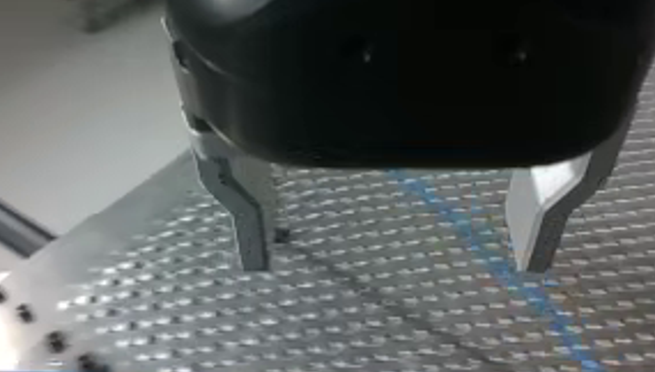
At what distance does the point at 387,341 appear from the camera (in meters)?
0.457

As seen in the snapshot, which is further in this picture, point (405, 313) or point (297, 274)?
point (297, 274)

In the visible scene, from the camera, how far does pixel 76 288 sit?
1.633ft

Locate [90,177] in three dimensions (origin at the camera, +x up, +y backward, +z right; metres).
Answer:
(0.019, -1.706, -0.572)

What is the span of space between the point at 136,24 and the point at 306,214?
6.300 feet

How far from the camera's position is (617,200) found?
553mm

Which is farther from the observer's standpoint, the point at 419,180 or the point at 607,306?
the point at 419,180

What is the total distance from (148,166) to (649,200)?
137.7cm

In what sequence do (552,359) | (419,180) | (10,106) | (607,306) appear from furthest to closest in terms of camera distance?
(10,106) > (419,180) > (607,306) > (552,359)

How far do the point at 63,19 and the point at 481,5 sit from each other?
246.9cm

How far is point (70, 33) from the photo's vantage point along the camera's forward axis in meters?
2.251

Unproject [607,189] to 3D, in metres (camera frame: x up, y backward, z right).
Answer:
(-0.003, -0.564, 0.227)

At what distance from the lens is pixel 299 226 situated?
0.542m

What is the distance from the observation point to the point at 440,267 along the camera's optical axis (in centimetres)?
50.4

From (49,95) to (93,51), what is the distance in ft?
0.805

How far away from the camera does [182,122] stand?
187.6 centimetres

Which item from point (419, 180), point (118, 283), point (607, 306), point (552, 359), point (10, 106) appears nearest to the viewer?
point (552, 359)

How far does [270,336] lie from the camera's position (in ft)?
1.513

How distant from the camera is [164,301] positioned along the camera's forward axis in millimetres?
486

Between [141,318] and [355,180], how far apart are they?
0.206 m

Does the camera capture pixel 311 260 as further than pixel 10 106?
No

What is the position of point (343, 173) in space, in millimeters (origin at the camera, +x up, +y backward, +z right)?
(11, -589, 14)

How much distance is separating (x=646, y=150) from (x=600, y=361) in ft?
0.781
